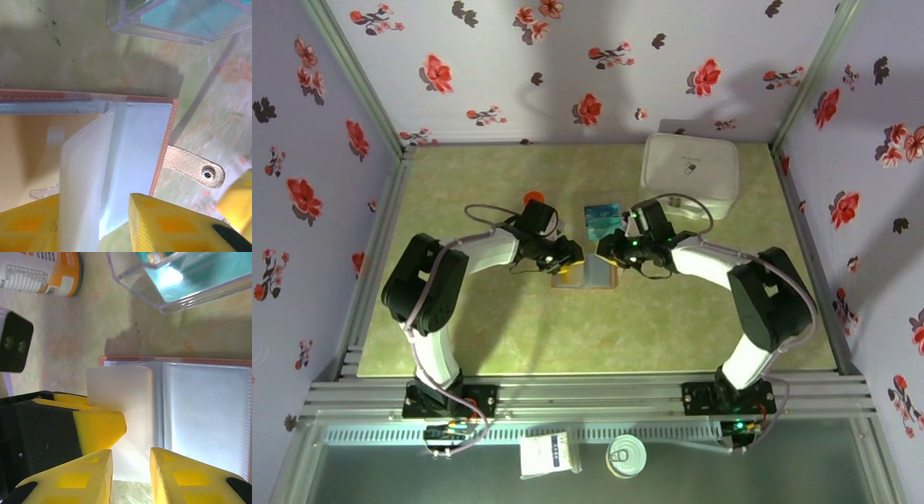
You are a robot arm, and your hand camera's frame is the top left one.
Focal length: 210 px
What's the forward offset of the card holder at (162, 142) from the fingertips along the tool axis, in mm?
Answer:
60 millimeters
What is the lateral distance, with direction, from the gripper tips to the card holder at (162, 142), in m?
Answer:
right: 0.047 meters
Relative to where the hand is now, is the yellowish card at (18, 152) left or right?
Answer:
left
